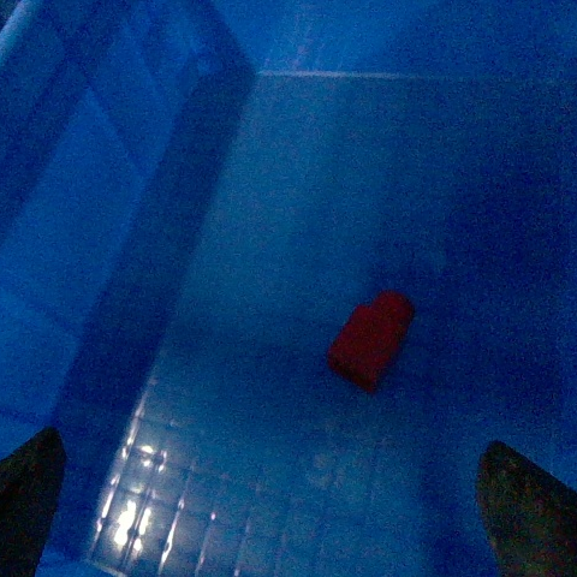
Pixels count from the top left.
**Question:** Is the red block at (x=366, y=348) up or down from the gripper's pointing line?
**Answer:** down

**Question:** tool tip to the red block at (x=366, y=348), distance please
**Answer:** 183 mm

